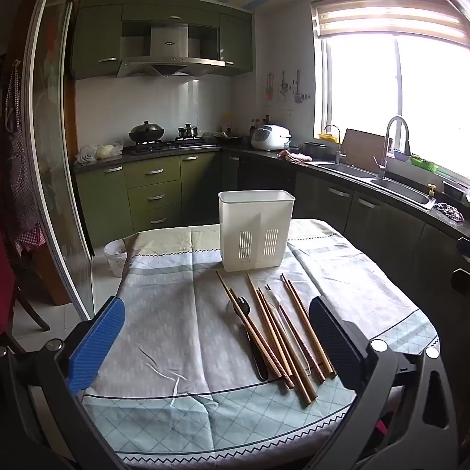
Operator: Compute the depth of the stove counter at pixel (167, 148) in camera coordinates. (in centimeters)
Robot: ~176.5 centimeters
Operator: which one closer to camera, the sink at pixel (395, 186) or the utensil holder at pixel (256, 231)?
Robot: The utensil holder
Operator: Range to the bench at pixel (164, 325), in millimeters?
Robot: ~339 millimeters
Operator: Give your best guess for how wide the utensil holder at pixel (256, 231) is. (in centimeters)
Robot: ~14.2 centimeters
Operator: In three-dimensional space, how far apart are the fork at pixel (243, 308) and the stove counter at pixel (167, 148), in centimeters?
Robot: ~171.5 centimeters
